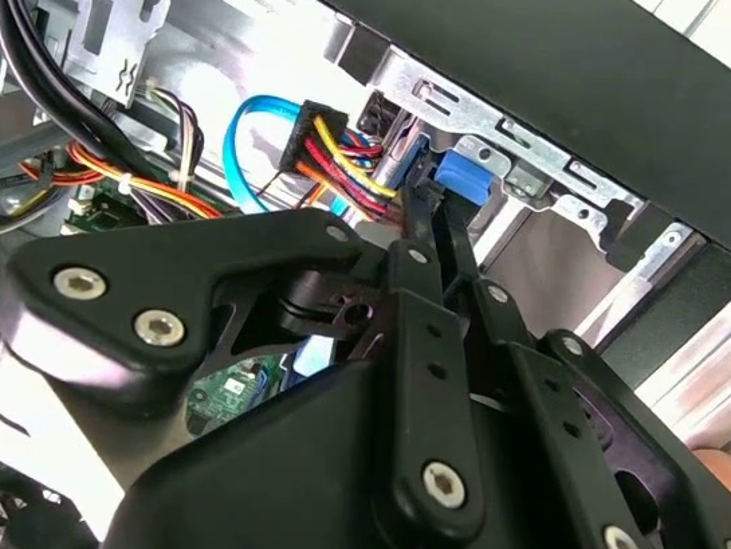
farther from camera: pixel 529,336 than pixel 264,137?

No.

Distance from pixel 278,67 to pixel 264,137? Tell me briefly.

The vector from pixel 264,137 to pixel 278,67 has a length of 0.04 meters.

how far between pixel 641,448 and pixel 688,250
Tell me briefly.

The estimated distance from pixel 688,250 to pixel 641,448 is 0.07 meters.

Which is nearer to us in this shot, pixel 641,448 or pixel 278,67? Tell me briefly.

Between pixel 641,448 and pixel 278,67, the one closer to the camera is pixel 641,448.

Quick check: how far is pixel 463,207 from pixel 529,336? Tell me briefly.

A straight line from pixel 463,207 to pixel 529,336 would be 0.06 meters long.

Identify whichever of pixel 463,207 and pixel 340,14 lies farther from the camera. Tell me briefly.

Comparing how far pixel 463,207 and pixel 340,14 are from the camera, the farther is pixel 463,207.

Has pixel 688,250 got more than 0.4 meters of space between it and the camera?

No.

